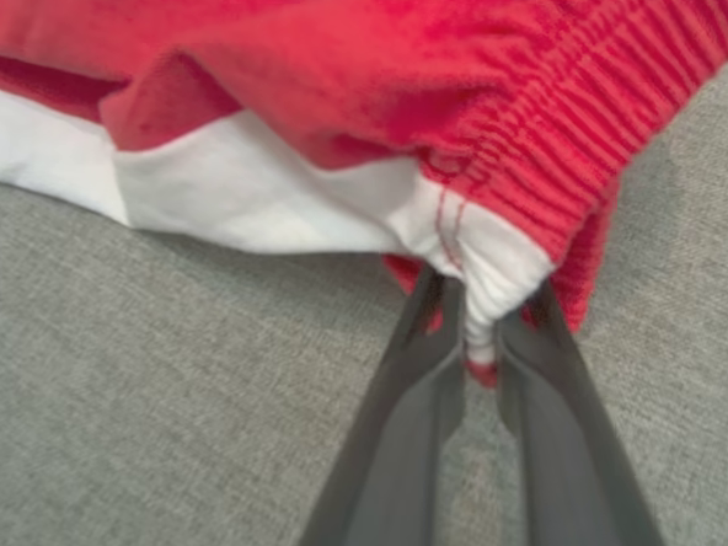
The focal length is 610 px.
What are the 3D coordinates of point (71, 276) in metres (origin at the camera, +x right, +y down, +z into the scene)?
(-0.060, 0.000, 0.137)

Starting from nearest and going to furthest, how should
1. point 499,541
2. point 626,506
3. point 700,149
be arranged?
point 626,506 < point 499,541 < point 700,149

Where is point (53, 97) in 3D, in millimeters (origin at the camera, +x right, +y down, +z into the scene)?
(-74, -42, 152)

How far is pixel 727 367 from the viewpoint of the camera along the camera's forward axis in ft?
0.37

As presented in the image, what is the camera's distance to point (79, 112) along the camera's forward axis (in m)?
0.15

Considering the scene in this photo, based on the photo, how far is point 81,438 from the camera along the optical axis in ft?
0.41

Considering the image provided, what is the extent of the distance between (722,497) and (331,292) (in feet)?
0.27

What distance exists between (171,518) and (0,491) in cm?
3.2

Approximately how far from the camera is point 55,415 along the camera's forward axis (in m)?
0.13

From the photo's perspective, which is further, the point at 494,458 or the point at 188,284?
the point at 188,284

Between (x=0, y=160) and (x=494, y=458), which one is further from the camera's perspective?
(x=0, y=160)

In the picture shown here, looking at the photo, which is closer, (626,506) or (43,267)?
(626,506)

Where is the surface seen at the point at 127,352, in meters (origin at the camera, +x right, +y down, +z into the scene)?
(-0.046, 0.015, 0.129)

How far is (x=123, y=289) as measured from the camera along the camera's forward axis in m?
0.13

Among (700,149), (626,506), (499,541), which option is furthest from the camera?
(700,149)

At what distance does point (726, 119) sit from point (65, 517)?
161 mm

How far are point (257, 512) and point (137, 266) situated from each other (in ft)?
0.18

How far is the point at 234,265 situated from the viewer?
0.13 meters

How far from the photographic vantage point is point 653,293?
0.12m

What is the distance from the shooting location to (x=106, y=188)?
0.14 metres

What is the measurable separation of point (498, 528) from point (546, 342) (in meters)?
0.05

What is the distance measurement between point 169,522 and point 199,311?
38mm

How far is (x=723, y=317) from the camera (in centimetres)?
11.6
